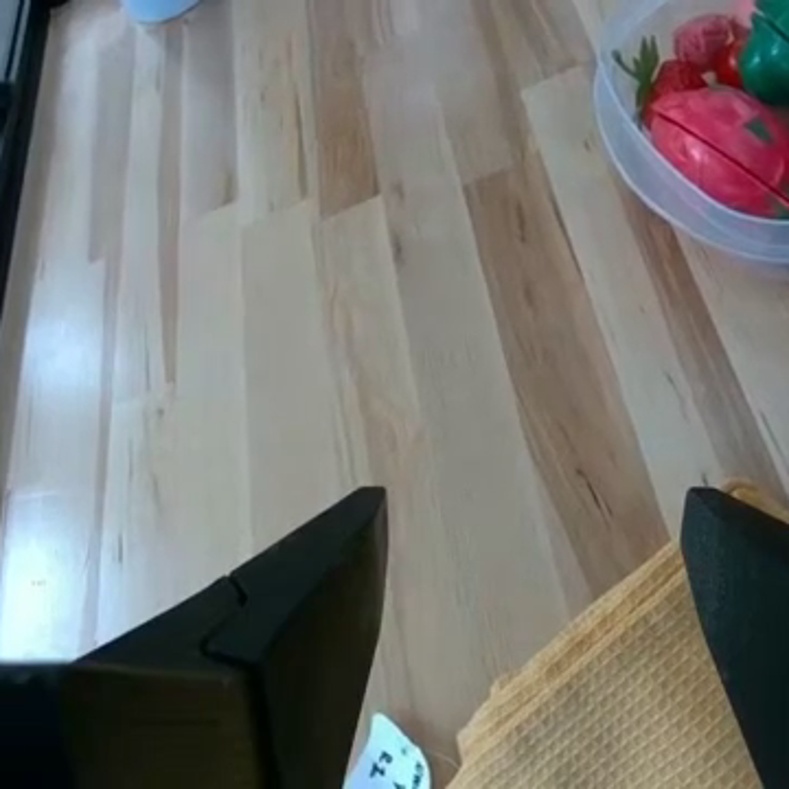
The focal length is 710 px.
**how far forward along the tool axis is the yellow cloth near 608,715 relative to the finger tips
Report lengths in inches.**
About 2.9 in.

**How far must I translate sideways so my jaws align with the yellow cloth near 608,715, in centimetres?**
Right 2.7 cm.

